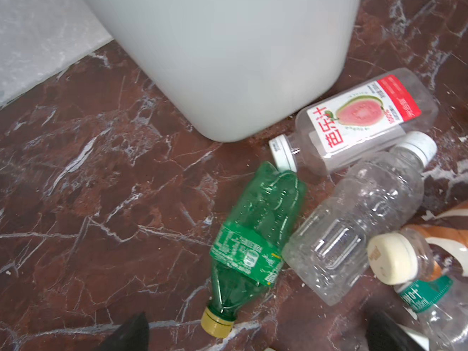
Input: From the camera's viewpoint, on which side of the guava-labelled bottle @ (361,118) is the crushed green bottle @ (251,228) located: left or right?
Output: Left.
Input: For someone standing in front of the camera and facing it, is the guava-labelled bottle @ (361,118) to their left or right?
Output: Left.
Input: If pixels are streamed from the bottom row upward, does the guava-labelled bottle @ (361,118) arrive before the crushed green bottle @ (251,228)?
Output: No.
